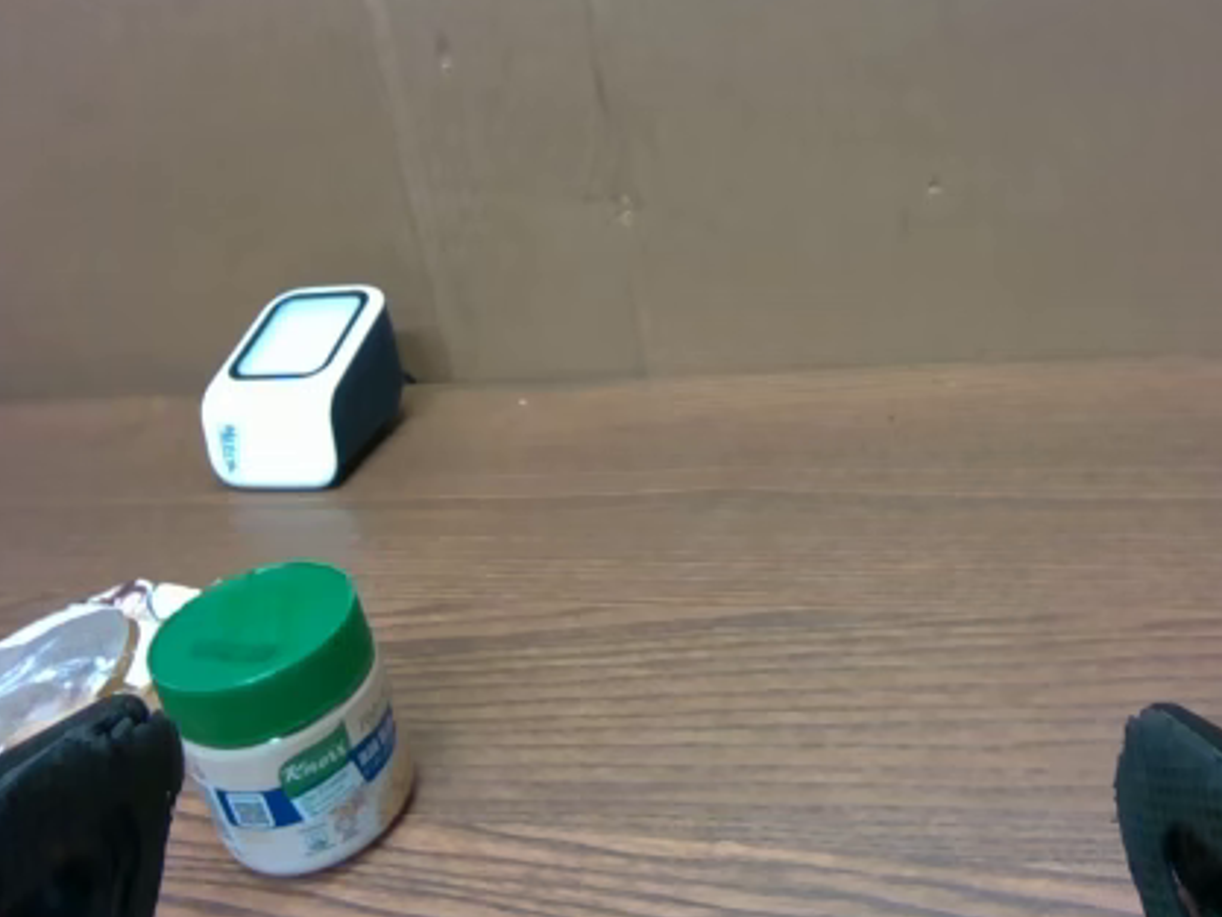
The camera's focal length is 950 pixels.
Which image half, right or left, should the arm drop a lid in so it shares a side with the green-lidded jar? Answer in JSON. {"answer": "left"}
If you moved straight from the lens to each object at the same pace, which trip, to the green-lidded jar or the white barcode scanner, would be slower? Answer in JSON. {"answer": "the white barcode scanner"}
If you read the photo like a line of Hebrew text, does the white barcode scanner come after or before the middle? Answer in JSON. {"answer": "after"}
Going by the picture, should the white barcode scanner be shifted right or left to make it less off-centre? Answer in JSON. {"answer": "right"}
